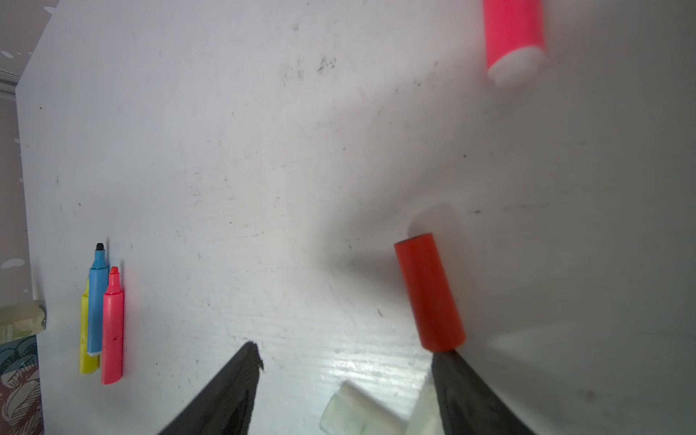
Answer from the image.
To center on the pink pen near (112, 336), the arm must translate left.
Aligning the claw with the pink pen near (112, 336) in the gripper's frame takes 240 millimetres left and 132 millimetres down.
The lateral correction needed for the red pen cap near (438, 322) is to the right.
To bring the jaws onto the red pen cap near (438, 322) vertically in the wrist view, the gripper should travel 14 millimetres up.
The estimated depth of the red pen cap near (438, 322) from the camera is 90 millimetres.
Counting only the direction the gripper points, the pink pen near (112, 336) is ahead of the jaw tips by 113 millimetres.
